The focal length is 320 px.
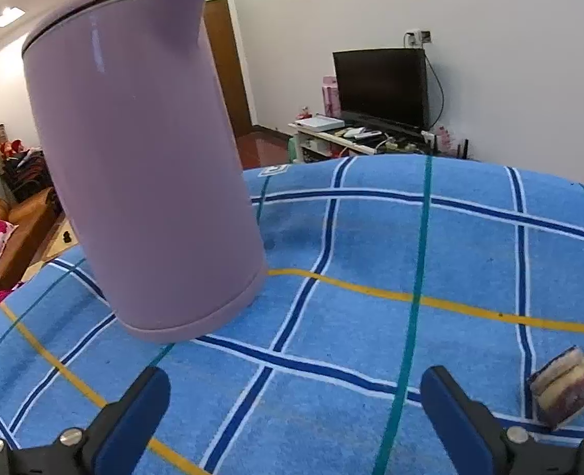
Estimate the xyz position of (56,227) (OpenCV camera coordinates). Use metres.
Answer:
(-1.363, -0.107, 1.464)

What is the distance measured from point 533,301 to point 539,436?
99 mm

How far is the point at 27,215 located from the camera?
7.233ft

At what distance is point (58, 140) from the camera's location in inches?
5.41

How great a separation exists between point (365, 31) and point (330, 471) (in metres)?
2.213

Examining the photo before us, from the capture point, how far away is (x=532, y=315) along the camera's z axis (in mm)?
165

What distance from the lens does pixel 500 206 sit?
208 millimetres

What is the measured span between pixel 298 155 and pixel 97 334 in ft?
7.758

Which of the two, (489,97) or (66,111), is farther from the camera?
(489,97)

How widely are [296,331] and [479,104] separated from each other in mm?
1526

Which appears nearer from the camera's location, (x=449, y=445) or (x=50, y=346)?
(x=449, y=445)

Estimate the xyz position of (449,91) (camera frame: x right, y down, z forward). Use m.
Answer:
(0.790, -0.777, 1.350)

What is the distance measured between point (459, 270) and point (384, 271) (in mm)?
55

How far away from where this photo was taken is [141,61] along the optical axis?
0.422ft

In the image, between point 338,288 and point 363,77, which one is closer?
point 338,288

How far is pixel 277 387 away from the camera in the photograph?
0.157 metres

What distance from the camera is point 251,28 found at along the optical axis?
3.214 metres

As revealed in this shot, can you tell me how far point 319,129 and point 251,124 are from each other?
248.2 centimetres

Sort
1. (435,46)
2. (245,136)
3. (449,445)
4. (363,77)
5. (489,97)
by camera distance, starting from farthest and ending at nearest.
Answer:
(245,136) → (363,77) → (435,46) → (489,97) → (449,445)

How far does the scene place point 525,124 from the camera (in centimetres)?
102.4

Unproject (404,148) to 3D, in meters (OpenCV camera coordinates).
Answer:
(0.545, -0.449, 1.439)

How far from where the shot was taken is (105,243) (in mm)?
170

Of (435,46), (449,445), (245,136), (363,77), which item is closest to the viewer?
(449,445)
